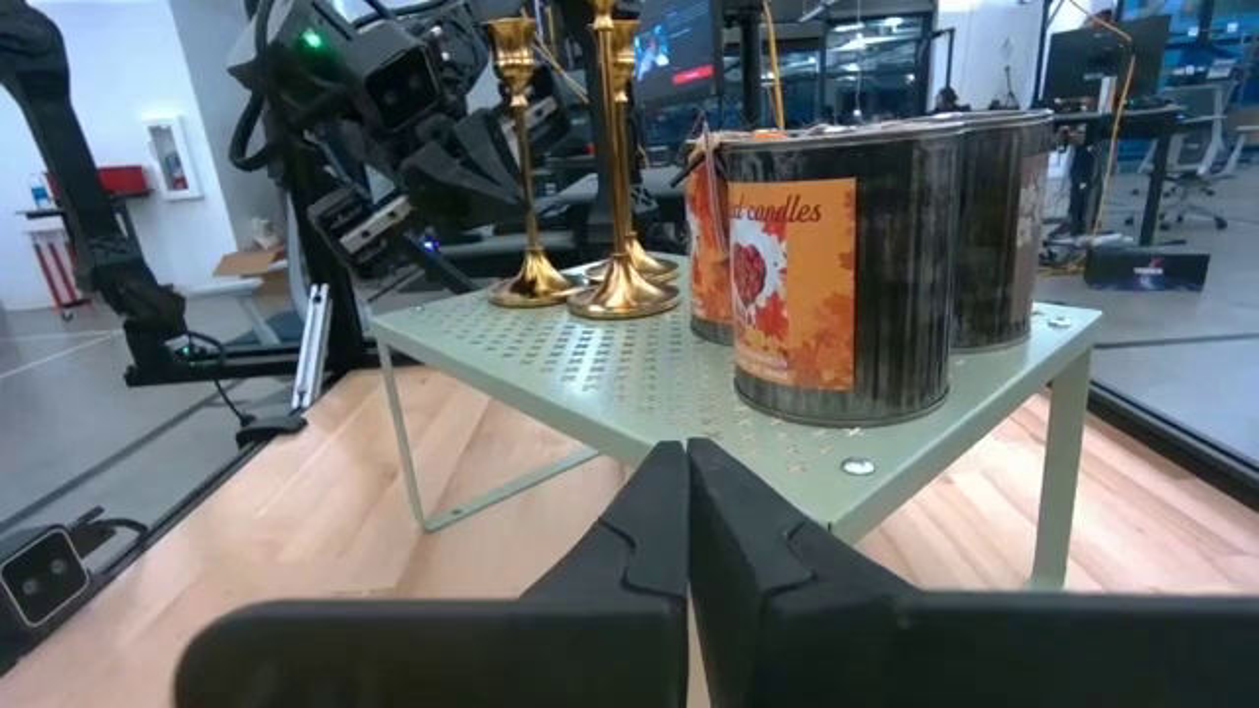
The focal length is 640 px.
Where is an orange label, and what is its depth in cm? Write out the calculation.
Position in the image: (793, 217)
Edge pixels: (792, 183), (792, 384)
Span in pixels = 384 - 183 = 201 px
True span ≈ 5.7 cm
Depth = focal length * true span / span in pixels = 640 * 5.7 / 201 = 18.1 cm
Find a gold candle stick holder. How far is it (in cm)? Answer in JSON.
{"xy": [539, 288], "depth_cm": 39.4}
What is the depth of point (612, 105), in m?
0.35
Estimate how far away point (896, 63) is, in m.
3.23
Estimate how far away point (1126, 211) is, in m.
3.40
